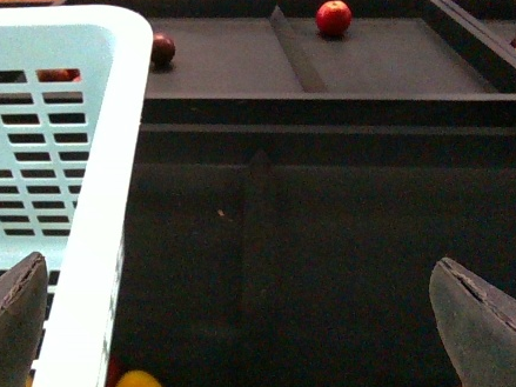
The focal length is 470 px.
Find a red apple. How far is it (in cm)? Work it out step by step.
Pixel: (333, 17)
Endpoints: (333, 0), (333, 38)
Apparent size = 38 - 0 = 38 px
Physical size: about 10.2 cm
Depth = focal length * physical size / apparent size = 470 * 10.2 / 38 = 126.2 cm
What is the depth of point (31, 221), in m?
0.37
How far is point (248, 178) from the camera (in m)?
0.76
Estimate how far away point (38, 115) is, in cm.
29.1
